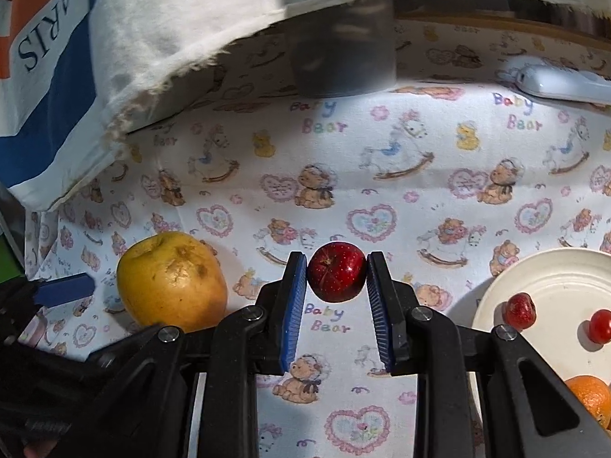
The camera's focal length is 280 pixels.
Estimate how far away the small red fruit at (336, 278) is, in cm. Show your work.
Actual size ≈ 2.6 cm
Endpoints: (336, 241), (336, 302)
Size in pixels = 302 - 241 = 61 px
Distance from the camera = focal length * actual size / size in pixels = 280 * 2.6 / 61 = 11.9 cm
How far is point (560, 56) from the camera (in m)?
0.22
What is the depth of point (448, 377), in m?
0.05
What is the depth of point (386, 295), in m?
0.09
